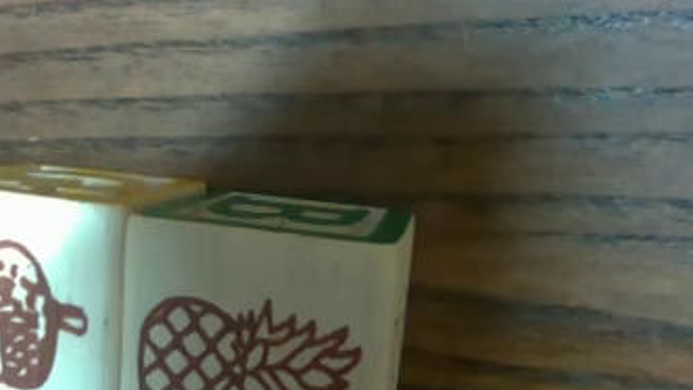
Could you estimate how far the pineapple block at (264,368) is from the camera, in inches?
About 2.8in.
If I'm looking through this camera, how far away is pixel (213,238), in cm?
Close to 7.1cm.
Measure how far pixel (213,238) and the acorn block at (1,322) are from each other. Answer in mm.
Just about 29mm.
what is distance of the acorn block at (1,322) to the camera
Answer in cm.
Its depth is about 7.6cm.
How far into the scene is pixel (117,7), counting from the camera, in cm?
Roughly 10.1cm from the viewpoint.
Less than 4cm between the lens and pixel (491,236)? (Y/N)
N
